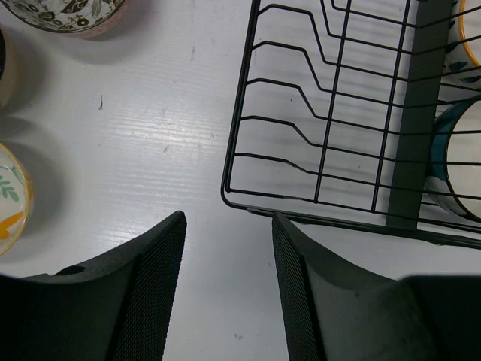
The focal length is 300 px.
The patterned bowl at (77, 18): nearer than 10 centimeters to the end effector's fingertips?
Answer: No
